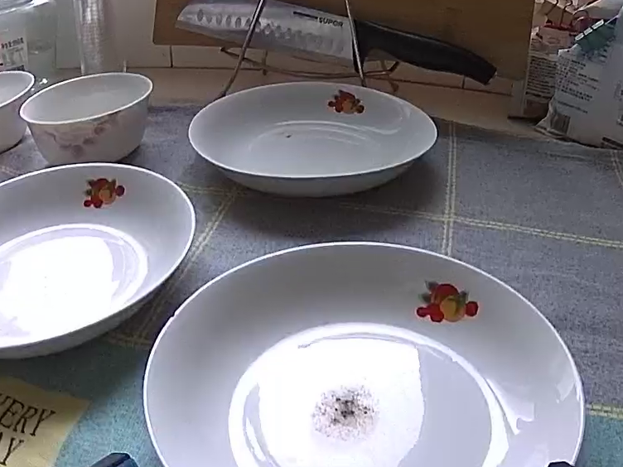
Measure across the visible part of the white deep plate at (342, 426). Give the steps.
Physical size ≈ 17.8 cm
Edge pixels: (143, 386), (583, 426)
Apparent size = √((583 − 143)² + (426 − 386)²) = 442 px
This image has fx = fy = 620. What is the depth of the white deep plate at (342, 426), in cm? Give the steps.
Depth = focal length × physical size ÷ apparent size = 620 × 17.8 ÷ 442 = 25.0 cm
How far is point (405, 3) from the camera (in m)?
0.49
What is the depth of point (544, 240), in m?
0.39
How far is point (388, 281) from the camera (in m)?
0.32
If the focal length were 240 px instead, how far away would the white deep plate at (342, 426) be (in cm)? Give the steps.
Depth = focal length × physical size ÷ apparent size = 240 × 17.8 ÷ 442 = 9.7 cm
